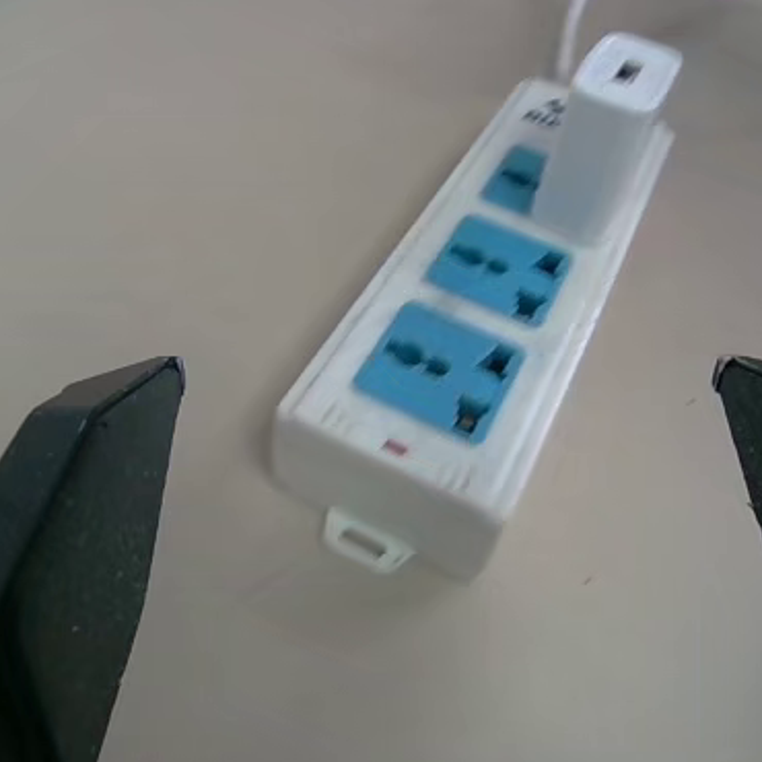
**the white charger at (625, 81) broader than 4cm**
nope

